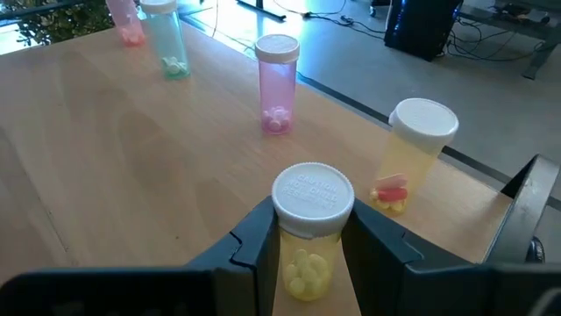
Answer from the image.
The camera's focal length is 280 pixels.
Is the pink bottle at (277, 46) a place that the yellow bottle at (312, 188) reaches by moving closer to the camera or farther from the camera?
farther
To reach the pink bottle at (277, 46) in this image, which way should the yellow bottle at (312, 188) go vertically?
up
Is the pink bottle at (277, 46) more than 50 mm wide from edge to edge? (yes/no)
no
